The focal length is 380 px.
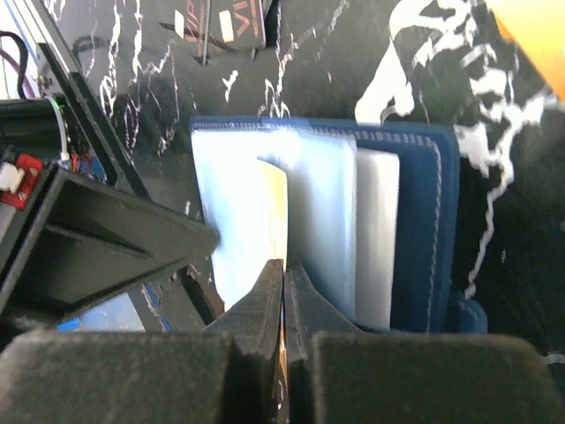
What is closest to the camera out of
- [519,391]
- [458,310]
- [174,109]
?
[519,391]

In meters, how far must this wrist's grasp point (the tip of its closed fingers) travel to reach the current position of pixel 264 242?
0.021

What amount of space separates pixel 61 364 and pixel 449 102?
10.8 cm

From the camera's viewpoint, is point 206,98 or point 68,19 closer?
point 206,98

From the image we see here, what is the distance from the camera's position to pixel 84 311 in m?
0.165

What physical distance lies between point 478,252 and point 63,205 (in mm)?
157

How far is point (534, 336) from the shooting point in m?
0.103

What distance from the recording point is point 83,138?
365 millimetres

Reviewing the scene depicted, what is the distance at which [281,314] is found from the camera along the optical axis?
0.300ft

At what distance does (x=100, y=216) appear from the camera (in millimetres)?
168

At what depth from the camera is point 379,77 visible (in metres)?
0.121

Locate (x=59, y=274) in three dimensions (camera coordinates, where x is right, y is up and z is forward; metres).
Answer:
(-0.094, -0.026, 0.162)

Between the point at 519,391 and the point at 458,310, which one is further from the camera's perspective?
the point at 458,310

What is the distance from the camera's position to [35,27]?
41.4 centimetres

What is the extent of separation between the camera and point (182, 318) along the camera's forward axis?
303 millimetres

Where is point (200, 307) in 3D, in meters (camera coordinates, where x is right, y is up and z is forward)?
(-0.060, -0.071, 0.284)

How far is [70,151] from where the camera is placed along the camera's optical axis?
1.246 feet

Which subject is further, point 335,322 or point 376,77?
point 376,77

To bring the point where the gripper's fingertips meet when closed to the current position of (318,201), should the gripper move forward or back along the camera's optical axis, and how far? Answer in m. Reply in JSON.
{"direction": "back", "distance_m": 0.020}

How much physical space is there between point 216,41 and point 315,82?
0.207 ft

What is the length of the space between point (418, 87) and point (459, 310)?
2.62 inches

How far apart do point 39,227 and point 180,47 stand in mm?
117

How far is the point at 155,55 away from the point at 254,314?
19.4 centimetres

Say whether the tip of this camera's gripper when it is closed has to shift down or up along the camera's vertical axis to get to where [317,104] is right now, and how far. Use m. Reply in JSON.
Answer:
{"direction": "up", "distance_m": 0.061}

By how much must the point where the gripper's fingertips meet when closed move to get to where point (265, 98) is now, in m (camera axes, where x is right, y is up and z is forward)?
(-0.008, 0.069, 0.015)

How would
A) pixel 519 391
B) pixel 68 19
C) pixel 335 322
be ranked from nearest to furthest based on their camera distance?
pixel 519 391, pixel 335 322, pixel 68 19

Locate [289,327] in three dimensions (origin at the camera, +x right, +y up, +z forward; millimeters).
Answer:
(1, -25, 82)
